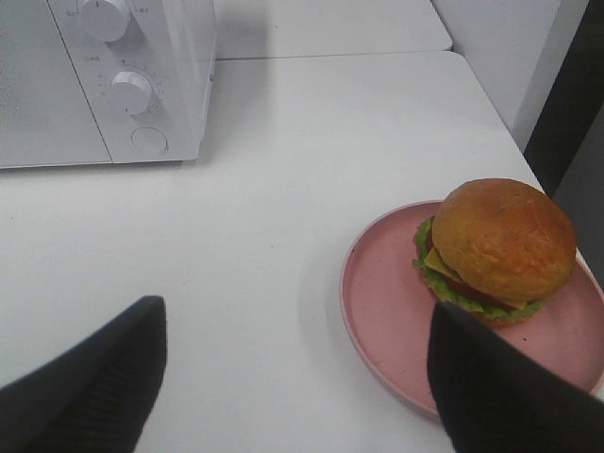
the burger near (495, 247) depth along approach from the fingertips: 201 mm
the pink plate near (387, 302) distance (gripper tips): 296 mm
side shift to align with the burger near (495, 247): 142 mm right
